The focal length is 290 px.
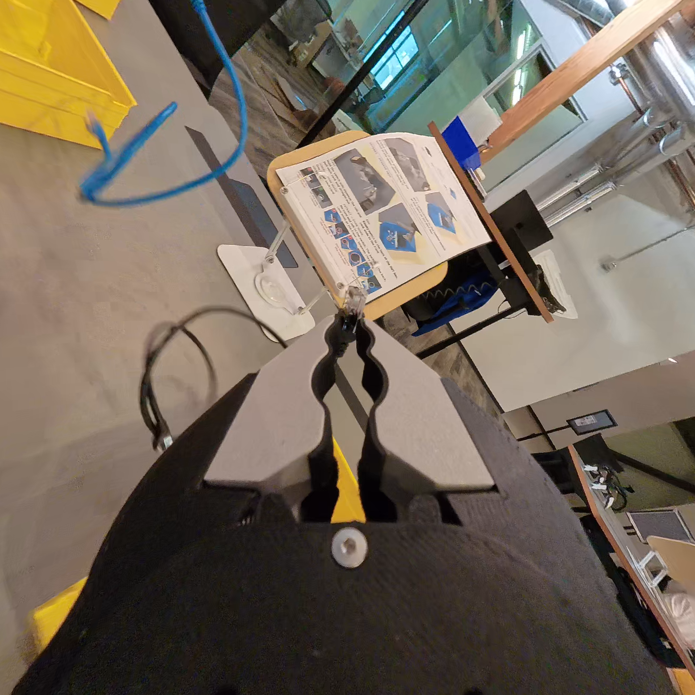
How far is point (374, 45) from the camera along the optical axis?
190.81 inches

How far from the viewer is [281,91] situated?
3704 mm

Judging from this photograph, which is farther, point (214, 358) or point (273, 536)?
point (214, 358)

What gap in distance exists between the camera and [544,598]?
4.4cm

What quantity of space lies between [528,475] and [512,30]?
5.567 m

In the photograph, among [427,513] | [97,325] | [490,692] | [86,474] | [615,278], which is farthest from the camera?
[615,278]

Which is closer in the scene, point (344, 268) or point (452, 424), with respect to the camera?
point (452, 424)

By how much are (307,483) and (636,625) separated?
128.29 inches

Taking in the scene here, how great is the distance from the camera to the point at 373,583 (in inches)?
1.79

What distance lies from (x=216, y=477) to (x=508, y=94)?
17.156ft

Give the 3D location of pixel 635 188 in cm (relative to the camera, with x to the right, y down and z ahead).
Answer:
(332.0, -183.8, 336.2)

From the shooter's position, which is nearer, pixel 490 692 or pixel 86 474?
pixel 490 692

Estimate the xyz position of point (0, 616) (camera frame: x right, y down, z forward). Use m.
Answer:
(-0.258, 0.200, 0.217)

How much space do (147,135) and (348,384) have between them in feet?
1.923

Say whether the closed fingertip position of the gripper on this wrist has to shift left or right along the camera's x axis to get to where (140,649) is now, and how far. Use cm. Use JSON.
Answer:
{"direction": "left", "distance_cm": 2.8}

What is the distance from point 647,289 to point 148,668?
5.128 meters

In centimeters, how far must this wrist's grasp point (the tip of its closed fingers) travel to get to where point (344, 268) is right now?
38.3

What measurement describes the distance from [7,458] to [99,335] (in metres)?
0.147

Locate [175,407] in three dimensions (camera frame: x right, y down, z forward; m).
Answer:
(-0.223, 0.078, 0.378)

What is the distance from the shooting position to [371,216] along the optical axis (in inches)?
21.41

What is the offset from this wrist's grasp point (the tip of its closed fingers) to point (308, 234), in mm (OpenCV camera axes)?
(-67, -177, 342)

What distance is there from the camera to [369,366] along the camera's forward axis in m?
0.104

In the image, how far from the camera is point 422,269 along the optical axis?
21.58 inches

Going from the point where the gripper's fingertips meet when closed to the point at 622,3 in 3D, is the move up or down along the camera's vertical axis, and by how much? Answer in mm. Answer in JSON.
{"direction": "up", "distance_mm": 2317}

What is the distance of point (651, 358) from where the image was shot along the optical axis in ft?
12.092

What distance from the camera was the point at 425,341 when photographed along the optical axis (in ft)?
11.516

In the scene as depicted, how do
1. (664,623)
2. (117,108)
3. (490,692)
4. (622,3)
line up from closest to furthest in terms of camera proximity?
(490,692)
(117,108)
(664,623)
(622,3)
